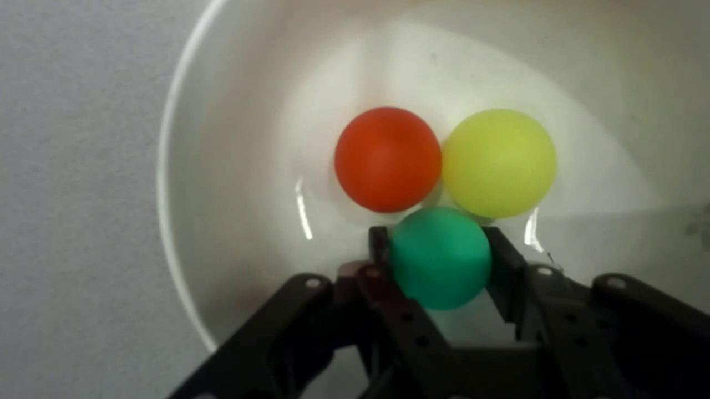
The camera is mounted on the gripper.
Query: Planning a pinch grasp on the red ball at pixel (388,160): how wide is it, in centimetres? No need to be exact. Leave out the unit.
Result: 4
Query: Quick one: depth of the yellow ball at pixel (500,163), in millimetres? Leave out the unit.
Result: 138
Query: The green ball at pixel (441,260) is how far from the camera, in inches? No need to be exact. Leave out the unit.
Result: 6
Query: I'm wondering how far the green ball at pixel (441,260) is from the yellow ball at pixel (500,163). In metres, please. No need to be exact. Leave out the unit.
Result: 0.04
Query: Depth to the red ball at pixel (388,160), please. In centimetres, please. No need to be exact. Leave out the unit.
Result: 14
